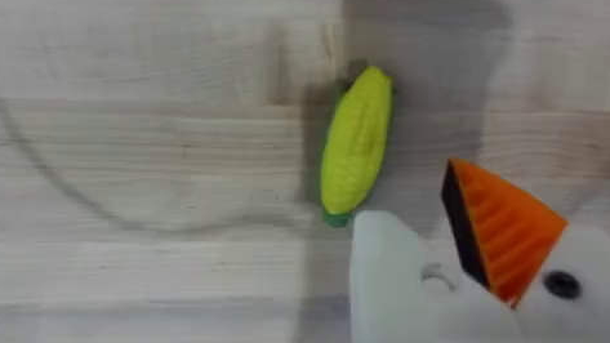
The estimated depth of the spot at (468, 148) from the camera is 28.9 cm.
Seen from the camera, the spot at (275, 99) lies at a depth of 27.5 cm.
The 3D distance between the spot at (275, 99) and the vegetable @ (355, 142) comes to 5.5 cm.
